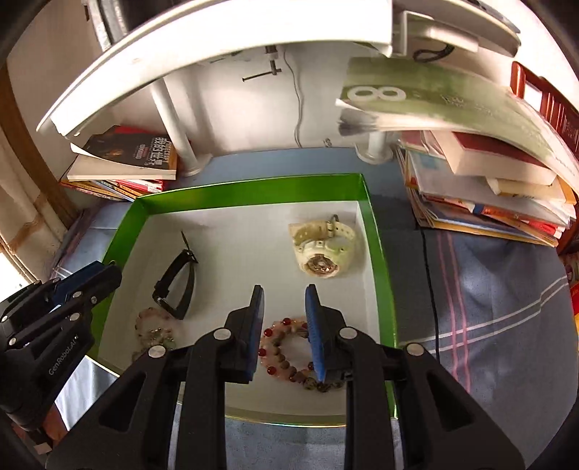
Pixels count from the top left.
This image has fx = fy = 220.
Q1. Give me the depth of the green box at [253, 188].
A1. Approximately 22.2 cm

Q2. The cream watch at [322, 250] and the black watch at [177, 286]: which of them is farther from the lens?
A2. The black watch

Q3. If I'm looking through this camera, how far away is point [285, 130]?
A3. Approximately 39.1 cm

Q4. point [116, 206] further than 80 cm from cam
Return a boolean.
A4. False

